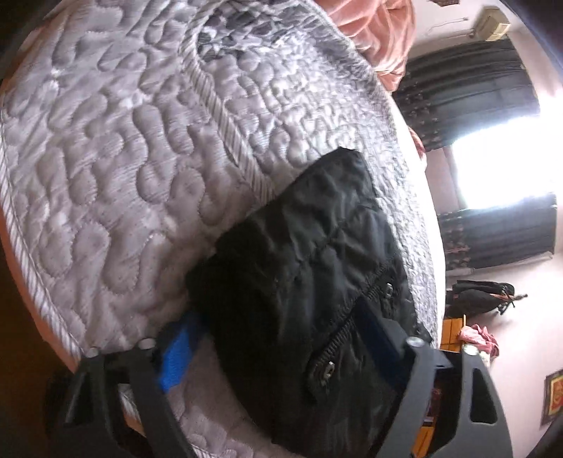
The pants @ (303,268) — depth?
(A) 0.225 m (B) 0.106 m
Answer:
(B) 0.106 m
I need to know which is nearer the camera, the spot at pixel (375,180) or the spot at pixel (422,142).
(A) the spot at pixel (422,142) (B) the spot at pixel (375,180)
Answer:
(B) the spot at pixel (375,180)
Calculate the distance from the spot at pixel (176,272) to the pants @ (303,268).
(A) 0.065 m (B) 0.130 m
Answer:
(A) 0.065 m
